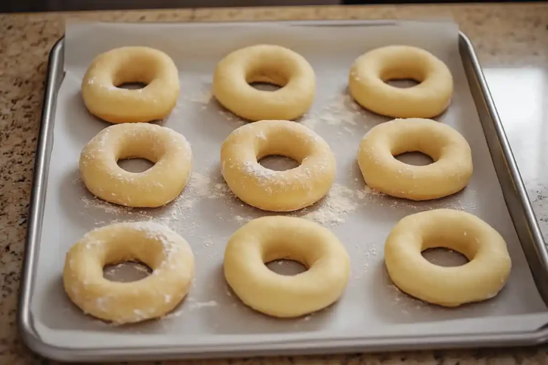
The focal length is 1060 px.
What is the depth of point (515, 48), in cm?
91.6
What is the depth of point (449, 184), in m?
0.765
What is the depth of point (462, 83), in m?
0.873
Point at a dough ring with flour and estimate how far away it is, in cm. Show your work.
Position in the image: (133, 293)
Endpoints: (63, 279), (193, 264)
Size in pixels = sqrt((193 - 63)^2 + (279 - 264)^2) = 131 px
Physical size ≈ 8.5 cm
Depth = focal length * physical size / size in pixels = 1060 * 8.5 / 131 = 68.8 cm
